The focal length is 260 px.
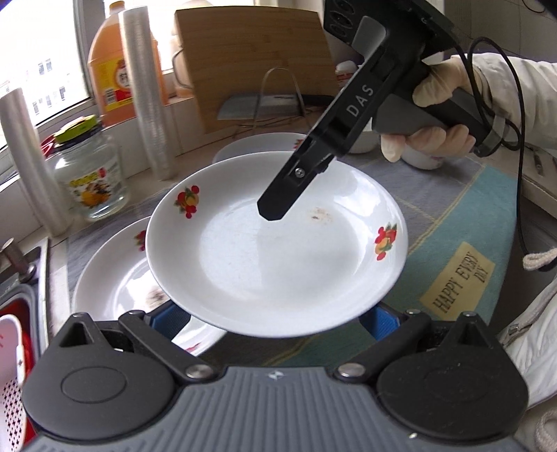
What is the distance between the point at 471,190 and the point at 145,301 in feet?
1.59

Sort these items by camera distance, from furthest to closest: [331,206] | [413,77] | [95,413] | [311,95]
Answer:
[311,95]
[331,206]
[413,77]
[95,413]

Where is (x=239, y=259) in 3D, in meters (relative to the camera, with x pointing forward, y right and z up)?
(0.173, -0.025, -0.017)

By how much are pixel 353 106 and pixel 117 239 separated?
25.8 cm

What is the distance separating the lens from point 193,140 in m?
0.48

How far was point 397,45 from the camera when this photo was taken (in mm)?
110

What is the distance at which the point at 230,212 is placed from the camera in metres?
0.21

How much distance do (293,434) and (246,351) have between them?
14.9 cm

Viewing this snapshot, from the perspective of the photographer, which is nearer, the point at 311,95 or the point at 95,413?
the point at 95,413

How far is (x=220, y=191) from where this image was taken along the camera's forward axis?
0.699 ft

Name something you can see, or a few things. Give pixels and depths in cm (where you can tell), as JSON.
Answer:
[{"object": "orange bottle", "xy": [115, 70], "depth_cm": 31.3}, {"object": "cloth mat", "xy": [453, 216], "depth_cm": 29.1}, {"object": "small white bowl", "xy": [421, 162], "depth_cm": 36.4}, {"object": "wooden board", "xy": [258, 56], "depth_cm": 41.0}, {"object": "glass jar", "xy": [87, 174]}]

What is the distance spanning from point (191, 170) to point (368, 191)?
0.33m

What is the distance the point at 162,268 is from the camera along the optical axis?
0.450ft

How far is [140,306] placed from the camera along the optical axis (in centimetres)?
21.1

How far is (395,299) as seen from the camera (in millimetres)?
210

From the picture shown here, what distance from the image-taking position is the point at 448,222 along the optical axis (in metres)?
0.28

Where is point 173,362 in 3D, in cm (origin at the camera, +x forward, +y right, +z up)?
(6.3, -2.9, -3.6)

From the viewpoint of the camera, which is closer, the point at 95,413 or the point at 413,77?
the point at 95,413
